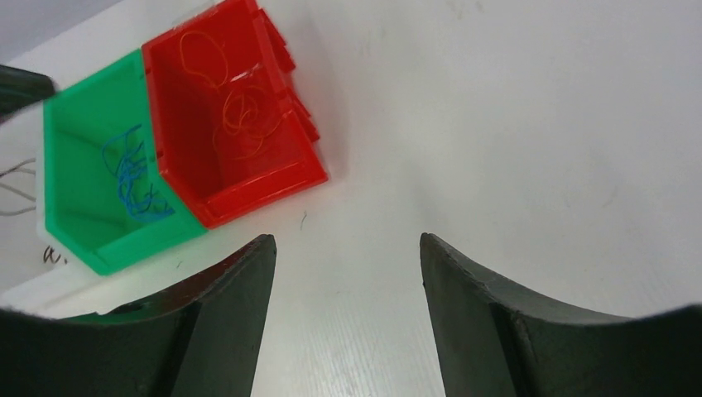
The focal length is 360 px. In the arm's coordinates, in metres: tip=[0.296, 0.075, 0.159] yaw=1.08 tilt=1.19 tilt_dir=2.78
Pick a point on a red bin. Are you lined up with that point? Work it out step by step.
Red bin: at (235, 131)
Going straight down, the gripper lands at: (403, 271)
Gap right in the picture ≈ -0.168 m
Gap up in the picture ≈ 0.145 m
Picture right, in the arm's axes = (cos(yaw), sin(yaw)) = (cos(1.08), sin(1.08)) = (0.471, 0.882)
Picture up, in the arm's axes = (-sin(yaw), cos(yaw)) = (-0.882, 0.471)
Move = gap right · picture right + gap up · picture up = -0.168 · (0.471, 0.882) + 0.145 · (-0.882, 0.471) = (-0.207, -0.080) m
Goal = tip + move = (0.296, 0.075) + (-0.207, -0.080) = (0.089, -0.005) m
Distance to move = √((-0.207)² + (-0.080)²) = 0.222 m
Lined up (within 0.02 m)? 0.222 ≥ 0.02, so no
